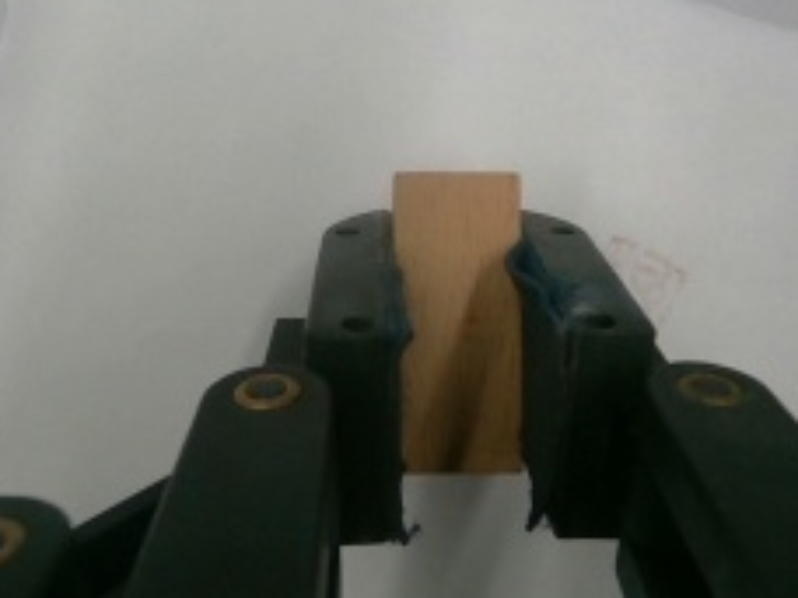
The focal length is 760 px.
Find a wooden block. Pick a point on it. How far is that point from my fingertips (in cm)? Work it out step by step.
Where the fingertips would meet: pixel (443, 296), depth ≈ 10.8 cm
Wooden block: pixel (456, 211), depth ≈ 9.9 cm
Forward = object depth − fingertip depth = 9.9 − 10.8 = -0.9 cm
Right of the fingertips ≈ 0.1 cm
Down from the fingertips ≈ -1.1 cm
Straight-line distance = √(forward² + right² + down²) = √((-0.9)² + 0.1² + (-1.1)²) = 1.4 cm
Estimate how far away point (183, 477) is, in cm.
6.5
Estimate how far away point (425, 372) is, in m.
0.100
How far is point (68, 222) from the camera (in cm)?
11.0
